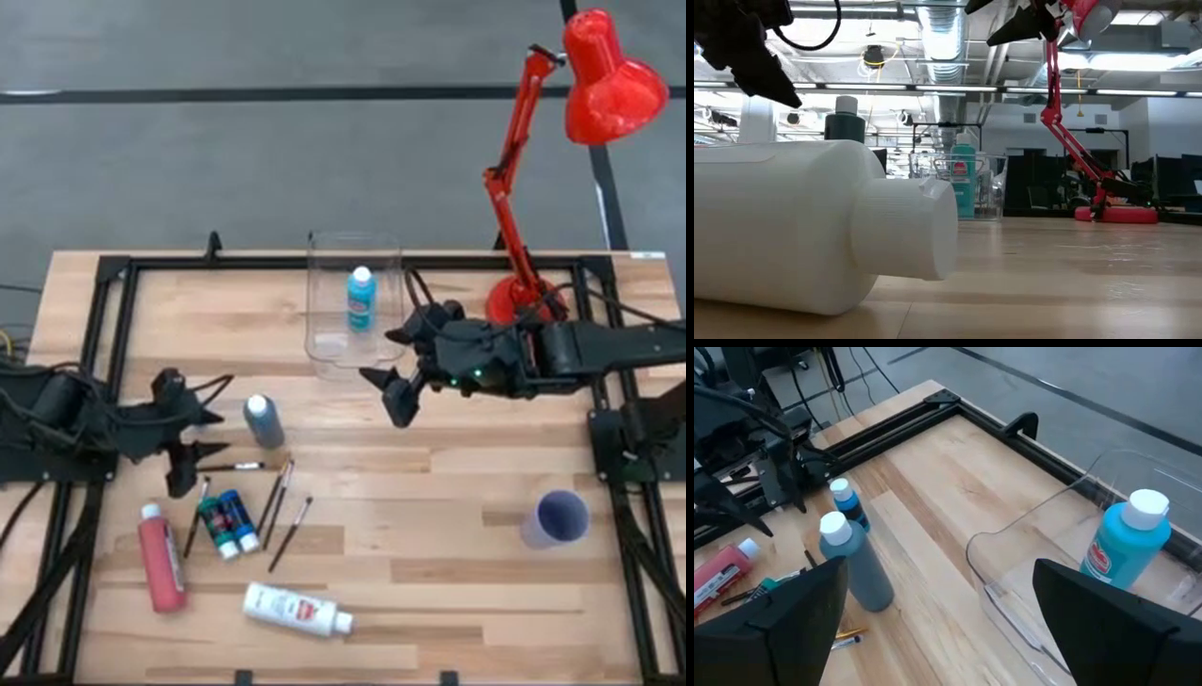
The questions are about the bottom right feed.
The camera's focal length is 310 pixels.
In the direction the fingers point, how far is the light blue bottle at (1125,544) ahead of the jaws? Reply in plain English. The light blue bottle at (1125,544): 13.9 cm.
L/R offset to the light blue bottle at (1125,544) from the tips? Reply in plain English. 17.0 cm right, roughly.
